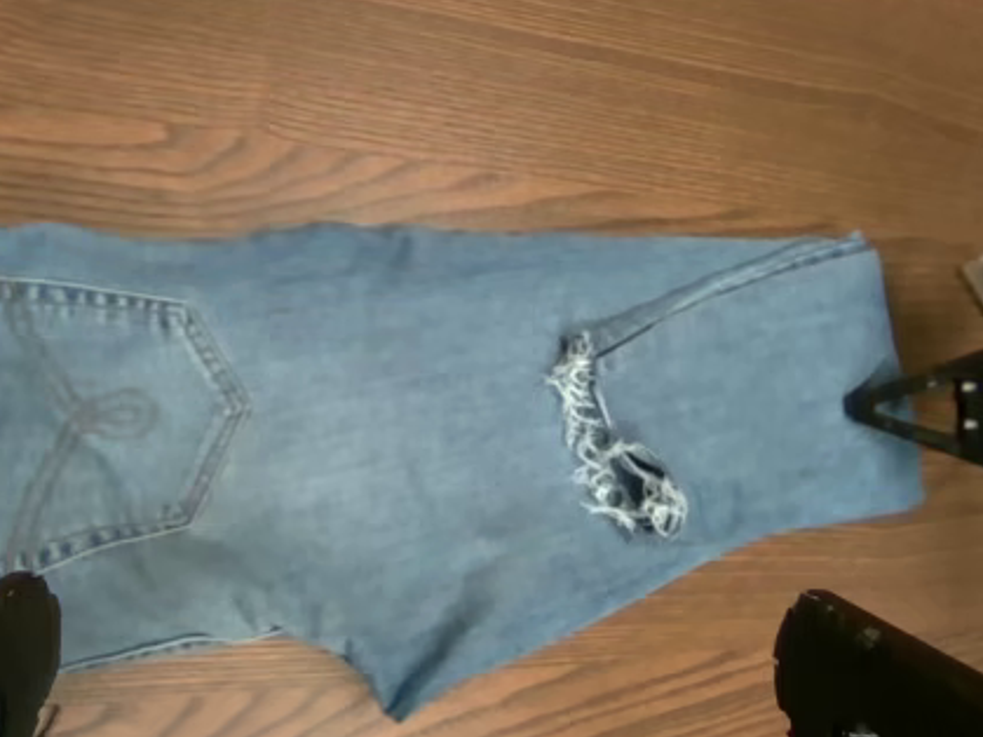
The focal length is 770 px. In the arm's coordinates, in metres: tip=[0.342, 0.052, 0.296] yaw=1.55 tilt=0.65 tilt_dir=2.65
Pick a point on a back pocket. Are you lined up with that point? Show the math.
Back pocket: at (83, 393)
Where the gripper would land if lowered straight down: (217, 476)
Error right in the picture ≈ -0.064 m
Error up in the picture ≈ 0.040 m
Picture right, in the arm's axes = (cos(yaw), sin(yaw)) = (cos(1.55), sin(1.55)) = (0.021, 1.000)
Picture up, in the arm's axes = (-sin(yaw), cos(yaw)) = (-1.000, 0.021)
Move = error right × picture right + error up × picture up = -0.064 × (0.021, 1.000) + 0.040 × (-1.000, 0.021) = (-0.041, -0.063) m
Goal = tip + move = (0.342, 0.052) + (-0.041, -0.063) = (0.301, -0.011) m
Distance to move = √((-0.041)² + (-0.063)²) = 0.075 m
Lined up (within 0.02 m)? 0.075 ≥ 0.02, so no
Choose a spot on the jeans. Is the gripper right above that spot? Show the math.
Jeans: at (381, 442)
Where the gripper would land if lowered straight down: (217, 476)
Error right in the picture ≈ 0.086 m
Error up in the picture ≈ 0.018 m
Picture right, in the arm's axes = (cos(yaw), sin(yaw)) = (cos(1.55), sin(1.55)) = (0.021, 1.000)
Picture up, in the arm's axes = (-sin(yaw), cos(yaw)) = (-1.000, 0.021)
Move = error right × picture right + error up × picture up = 0.086 × (0.021, 1.000) + 0.018 × (-1.000, 0.021) = (-0.016, 0.086) m
Goal = tip + move = (0.342, 0.052) + (-0.016, 0.086) = (0.326, 0.138) m
Distance to move = √((-0.016)² + 0.086²) = 0.087 m
Lined up (within 0.02 m)? 0.087 ≥ 0.02, so no
